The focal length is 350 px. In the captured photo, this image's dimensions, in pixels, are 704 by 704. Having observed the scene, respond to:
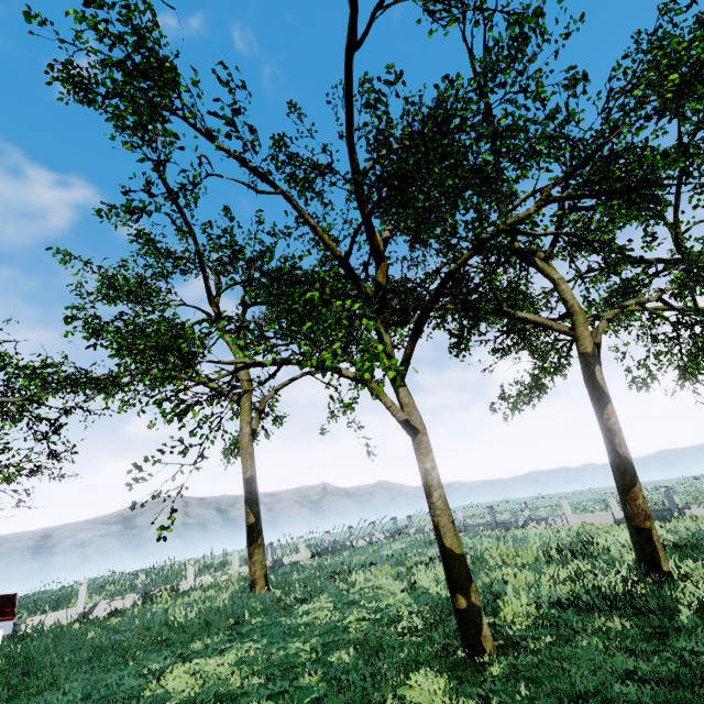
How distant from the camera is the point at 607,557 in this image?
16.2 m

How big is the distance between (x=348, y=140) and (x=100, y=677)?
20.0 m

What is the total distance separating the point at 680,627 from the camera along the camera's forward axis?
8.70 m

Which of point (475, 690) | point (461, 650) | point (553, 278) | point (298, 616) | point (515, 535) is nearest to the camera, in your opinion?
point (475, 690)

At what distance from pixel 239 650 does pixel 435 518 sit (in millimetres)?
8570

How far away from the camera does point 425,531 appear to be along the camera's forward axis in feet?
120

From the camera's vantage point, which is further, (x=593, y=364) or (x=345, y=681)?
(x=593, y=364)

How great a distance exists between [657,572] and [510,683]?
881 cm

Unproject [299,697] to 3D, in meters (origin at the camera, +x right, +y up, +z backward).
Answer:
(-1.25, -8.28, -8.42)

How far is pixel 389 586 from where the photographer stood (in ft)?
56.8

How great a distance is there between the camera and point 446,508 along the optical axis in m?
10.7

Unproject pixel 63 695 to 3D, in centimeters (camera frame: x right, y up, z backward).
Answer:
(-891, -1060, -1086)

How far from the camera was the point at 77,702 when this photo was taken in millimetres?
10219

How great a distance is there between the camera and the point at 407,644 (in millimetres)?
10344

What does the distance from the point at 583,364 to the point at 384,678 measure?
534 inches

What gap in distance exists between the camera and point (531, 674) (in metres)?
7.69

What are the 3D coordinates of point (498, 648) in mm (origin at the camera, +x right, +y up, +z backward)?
(3810, -7692, -9133)

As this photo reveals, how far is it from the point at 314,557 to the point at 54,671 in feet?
71.1

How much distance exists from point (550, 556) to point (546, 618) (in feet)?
23.3

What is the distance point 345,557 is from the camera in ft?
91.8

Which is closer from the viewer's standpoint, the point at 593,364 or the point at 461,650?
the point at 461,650

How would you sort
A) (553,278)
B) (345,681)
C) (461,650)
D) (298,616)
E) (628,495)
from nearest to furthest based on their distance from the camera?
(345,681) → (461,650) → (628,495) → (298,616) → (553,278)
